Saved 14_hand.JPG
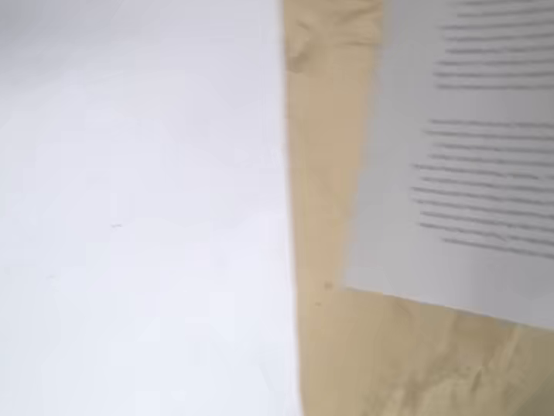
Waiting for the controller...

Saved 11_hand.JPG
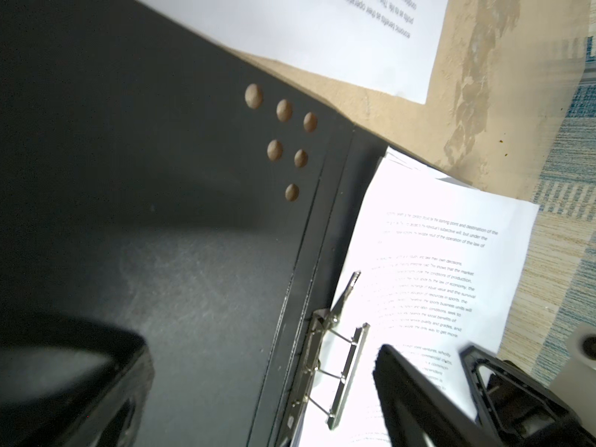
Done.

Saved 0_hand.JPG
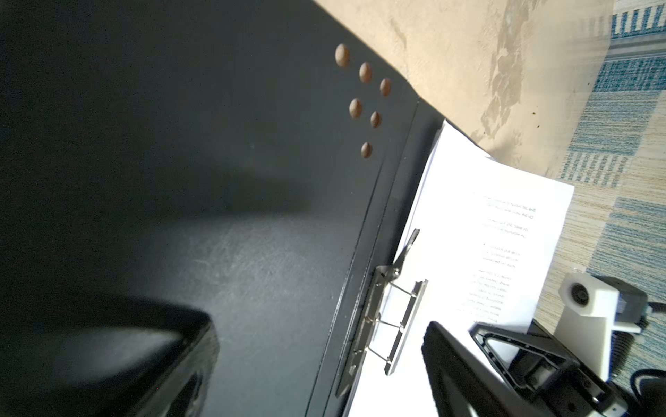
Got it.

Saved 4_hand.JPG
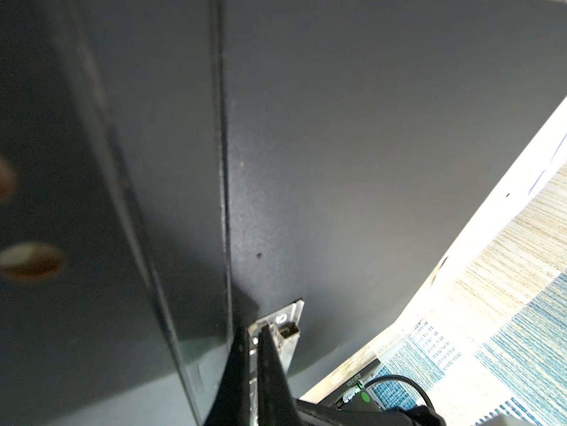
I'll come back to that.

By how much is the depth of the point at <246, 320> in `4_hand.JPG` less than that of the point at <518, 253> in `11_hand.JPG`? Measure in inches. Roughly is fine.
6 inches.

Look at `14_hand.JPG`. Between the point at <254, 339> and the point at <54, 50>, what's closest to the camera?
The point at <54, 50>.

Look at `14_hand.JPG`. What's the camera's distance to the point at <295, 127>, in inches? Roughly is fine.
12 inches.

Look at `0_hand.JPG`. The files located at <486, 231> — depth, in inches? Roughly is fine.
9 inches.

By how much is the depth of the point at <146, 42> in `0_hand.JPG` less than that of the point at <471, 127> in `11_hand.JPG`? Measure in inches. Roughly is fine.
7 inches.

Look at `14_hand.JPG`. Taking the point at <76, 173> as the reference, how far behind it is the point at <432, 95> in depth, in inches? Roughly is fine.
5 inches.

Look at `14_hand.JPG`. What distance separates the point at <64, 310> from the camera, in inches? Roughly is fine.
8 inches.

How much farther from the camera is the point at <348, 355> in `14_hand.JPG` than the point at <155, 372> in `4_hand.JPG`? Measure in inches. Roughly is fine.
10 inches.

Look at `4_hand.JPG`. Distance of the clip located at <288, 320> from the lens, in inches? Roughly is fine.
5 inches.

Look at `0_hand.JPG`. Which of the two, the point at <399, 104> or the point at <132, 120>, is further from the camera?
The point at <399, 104>.

